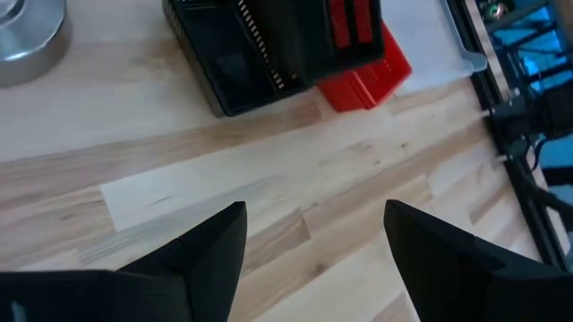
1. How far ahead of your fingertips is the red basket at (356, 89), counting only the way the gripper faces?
That'd be 270 mm.
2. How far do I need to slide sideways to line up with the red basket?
Around 72 mm right.
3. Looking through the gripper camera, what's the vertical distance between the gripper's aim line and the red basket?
Offset is 20 mm up.
